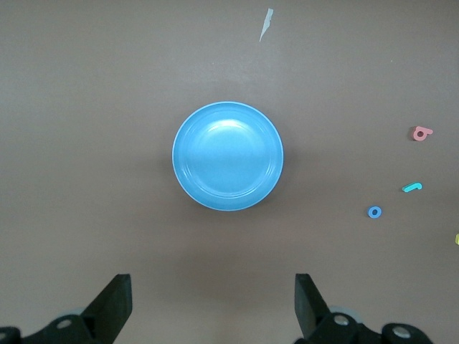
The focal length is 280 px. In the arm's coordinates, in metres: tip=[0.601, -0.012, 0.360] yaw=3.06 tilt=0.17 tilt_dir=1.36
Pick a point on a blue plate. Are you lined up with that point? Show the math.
Blue plate: at (227, 157)
Going straight down, the gripper lands at: (229, 159)
Offset right in the image ≈ -0.004 m
Offset up in the image ≈ 0.004 m
Image right, in the arm's axes = (cos(yaw), sin(yaw)) = (cos(3.06), sin(3.06)) = (-0.997, 0.082)
Image up, in the arm's axes = (-sin(yaw), cos(yaw)) = (-0.082, -0.997)
Move = offset right × image right + offset up × image up = -0.004 × (-0.997, 0.082) + 0.004 × (-0.082, -0.997) = (0.004, -0.004) m
New position = tip + move = (0.601, -0.012) + (0.004, -0.004) = (0.605, -0.016) m
Length of the move = √(0.004² + (-0.004)²) = 0.006 m
Lined up (within 0.02 m)? 0.006 < 0.02, so yes
